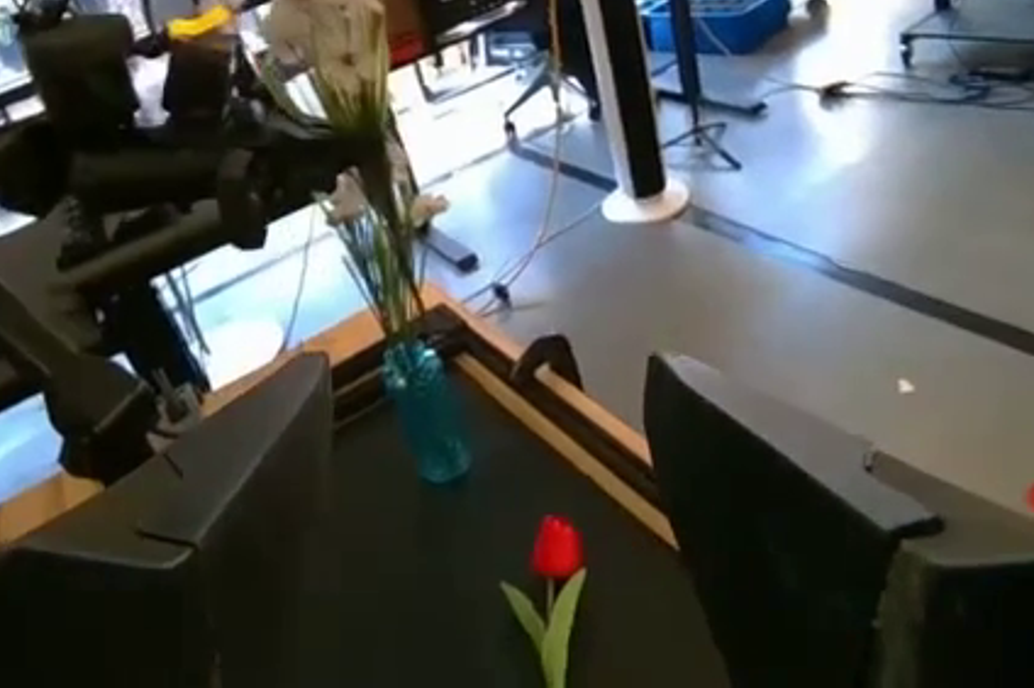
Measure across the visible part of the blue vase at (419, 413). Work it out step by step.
Physical size ~ 5.4 cm
Opposite edges: (399, 421), (456, 399)
Size in pixels = sqrt((456 - 399)**2 + (421 - 399)**2) = 61 px
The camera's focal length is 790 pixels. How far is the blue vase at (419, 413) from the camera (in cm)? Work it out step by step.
Depth = focal length * physical size / size in pixels = 790 * 5.4 / 61 = 69.9 cm
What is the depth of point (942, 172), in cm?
249.8
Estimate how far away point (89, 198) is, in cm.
52.3
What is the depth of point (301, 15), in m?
0.500
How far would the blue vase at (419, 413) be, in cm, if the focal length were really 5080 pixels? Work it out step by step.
Depth = focal length * physical size / size in pixels = 5080 * 5.4 / 61 = 449.7 cm
